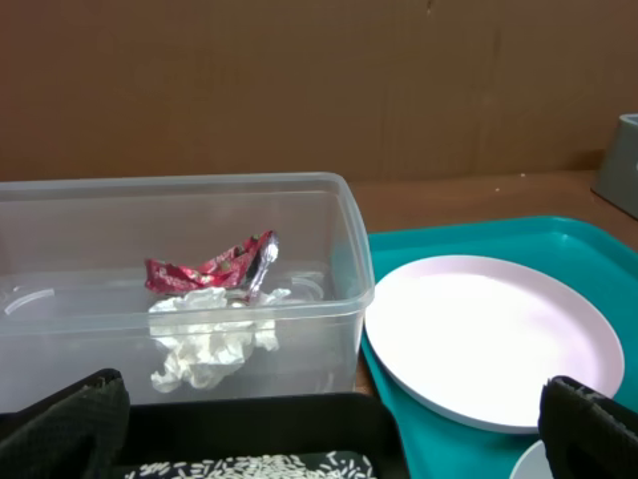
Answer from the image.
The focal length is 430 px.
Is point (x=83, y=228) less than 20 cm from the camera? no
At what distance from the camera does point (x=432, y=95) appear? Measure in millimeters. That's 571 mm.
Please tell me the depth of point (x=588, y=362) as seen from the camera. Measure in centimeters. Roughly 30.0 cm.
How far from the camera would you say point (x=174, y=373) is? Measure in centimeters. 23.9 cm, roughly.
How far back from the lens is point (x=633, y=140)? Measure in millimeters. Maybe 512 mm.
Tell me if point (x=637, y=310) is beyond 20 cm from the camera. yes
